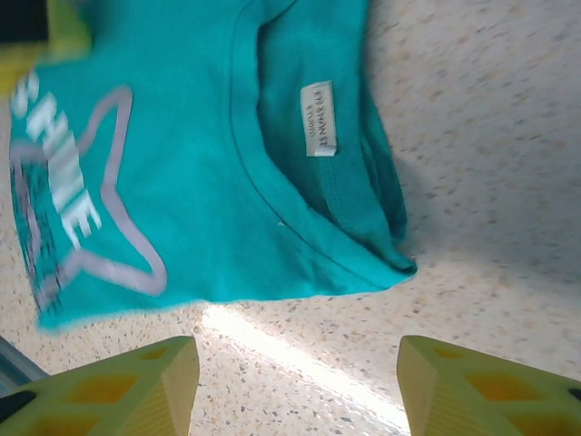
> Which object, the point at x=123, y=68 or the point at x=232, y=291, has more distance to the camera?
The point at x=123, y=68
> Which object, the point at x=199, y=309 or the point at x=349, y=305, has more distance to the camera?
The point at x=199, y=309
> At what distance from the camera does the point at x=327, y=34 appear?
Approximately 18.8 cm
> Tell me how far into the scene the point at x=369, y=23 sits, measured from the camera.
Approximately 20.2 cm
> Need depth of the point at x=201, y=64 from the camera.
Approximately 20.1 cm
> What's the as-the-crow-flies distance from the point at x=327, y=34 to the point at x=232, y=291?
Approximately 14.7 cm
